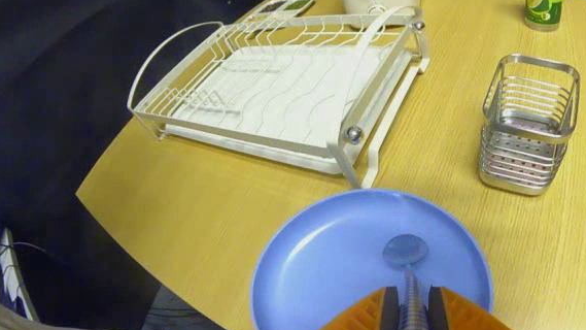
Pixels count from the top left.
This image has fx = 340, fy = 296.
For pixel (223, 56) and pixel (335, 173), whose distance to the camera is larger? Use a full sentence.
Between pixel (335, 173) and pixel (223, 56), the one that lies farther from the camera is pixel (223, 56).
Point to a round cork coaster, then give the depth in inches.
No round cork coaster in view, so I can't say.
